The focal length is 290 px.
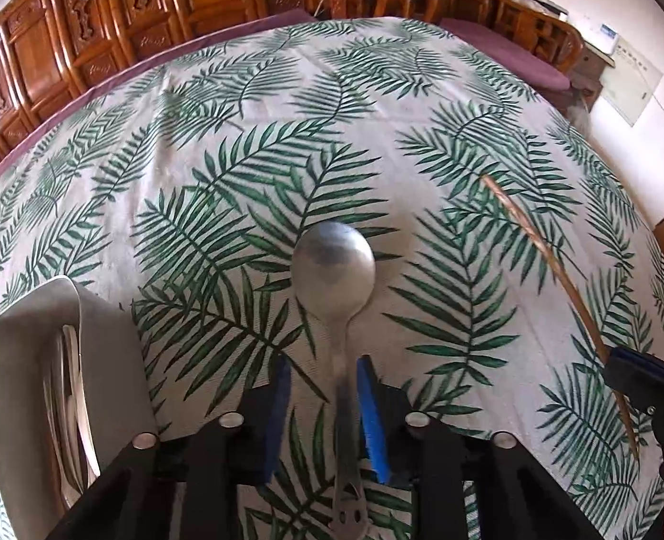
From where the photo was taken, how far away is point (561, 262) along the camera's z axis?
165 mm

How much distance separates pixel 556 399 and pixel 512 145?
218 mm

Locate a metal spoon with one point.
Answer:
(333, 267)

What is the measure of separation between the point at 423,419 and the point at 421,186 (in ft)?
0.514

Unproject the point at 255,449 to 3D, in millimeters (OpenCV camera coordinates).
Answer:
(-21, 48, 66)

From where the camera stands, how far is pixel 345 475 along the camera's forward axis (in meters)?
0.112

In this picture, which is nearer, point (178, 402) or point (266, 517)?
point (266, 517)

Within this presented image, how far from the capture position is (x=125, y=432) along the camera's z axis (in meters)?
0.089

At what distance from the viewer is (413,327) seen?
5.73 inches

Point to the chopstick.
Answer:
(549, 253)

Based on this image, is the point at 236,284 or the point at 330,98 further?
the point at 330,98

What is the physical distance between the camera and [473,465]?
0.060 metres

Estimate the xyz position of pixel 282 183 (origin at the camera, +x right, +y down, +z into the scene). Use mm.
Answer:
(-32, -57, 187)

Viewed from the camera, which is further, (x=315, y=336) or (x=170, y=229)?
(x=170, y=229)

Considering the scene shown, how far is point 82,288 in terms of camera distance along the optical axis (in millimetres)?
102

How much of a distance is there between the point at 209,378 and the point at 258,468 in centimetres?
8.4

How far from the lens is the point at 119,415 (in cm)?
9.2

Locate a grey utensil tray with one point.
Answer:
[6,348]

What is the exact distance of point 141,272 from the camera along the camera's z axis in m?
0.160

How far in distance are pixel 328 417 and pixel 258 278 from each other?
0.082 meters
